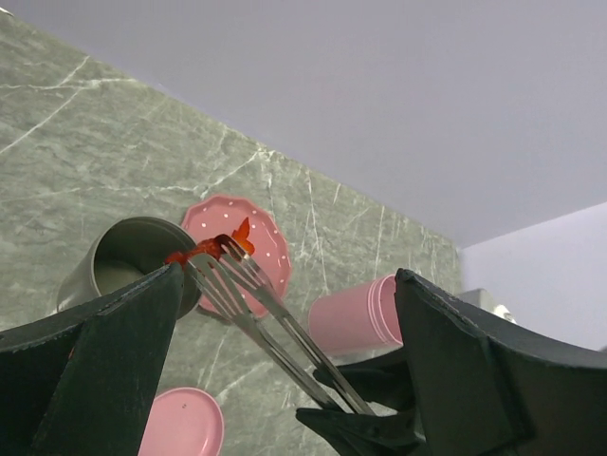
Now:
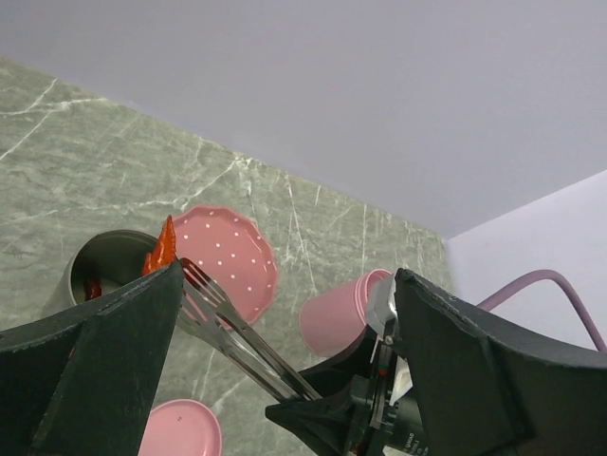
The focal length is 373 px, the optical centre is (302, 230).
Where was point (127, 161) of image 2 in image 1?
[152, 144]
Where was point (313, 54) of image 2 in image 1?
[347, 51]
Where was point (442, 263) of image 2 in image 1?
[455, 272]
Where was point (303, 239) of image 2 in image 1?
[319, 237]
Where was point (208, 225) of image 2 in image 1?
[226, 215]
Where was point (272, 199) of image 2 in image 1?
[292, 193]
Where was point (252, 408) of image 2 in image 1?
[256, 402]
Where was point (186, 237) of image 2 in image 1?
[204, 225]
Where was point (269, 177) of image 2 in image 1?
[290, 171]
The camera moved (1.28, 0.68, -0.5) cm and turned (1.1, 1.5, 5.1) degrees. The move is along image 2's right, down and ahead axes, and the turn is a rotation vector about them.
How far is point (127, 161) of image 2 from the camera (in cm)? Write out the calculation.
Same point in image 1: (152, 144)
Lens distortion: small
Without the rotation = (152, 144) rotated by (-1.1, -1.5, -5.1) degrees = (134, 165)
Disparity in x = 134 − 127 = 7 px, too small to triangulate
Depth by eye ≈ 55.5 cm
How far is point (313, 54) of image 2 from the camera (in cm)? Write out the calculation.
Same point in image 1: (347, 51)
Lens distortion: small
Without the rotation = (347, 51) rotated by (-1.1, -1.5, -5.1) degrees = (321, 57)
Disparity in x = 321 − 313 = 8 px, too small to triangulate
Depth by eye ≈ 55.6 cm
